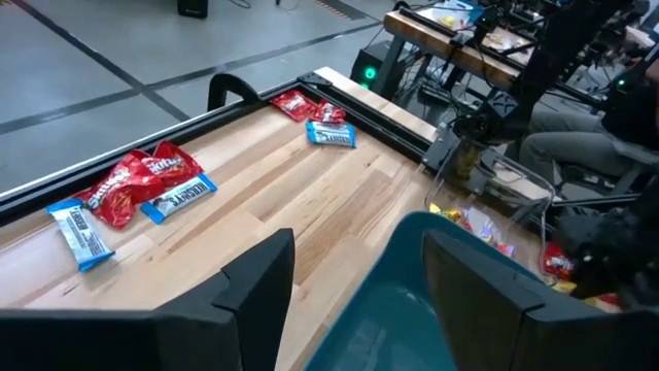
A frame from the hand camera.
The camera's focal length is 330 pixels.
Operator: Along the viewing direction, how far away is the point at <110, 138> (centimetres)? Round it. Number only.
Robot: 168
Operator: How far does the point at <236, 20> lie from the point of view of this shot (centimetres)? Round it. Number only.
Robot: 333
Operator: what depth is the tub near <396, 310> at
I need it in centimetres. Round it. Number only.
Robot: 40
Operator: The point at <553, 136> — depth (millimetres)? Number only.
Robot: 1866
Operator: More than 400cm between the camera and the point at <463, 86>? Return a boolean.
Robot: false
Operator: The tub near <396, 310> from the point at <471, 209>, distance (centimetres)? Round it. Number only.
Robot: 28
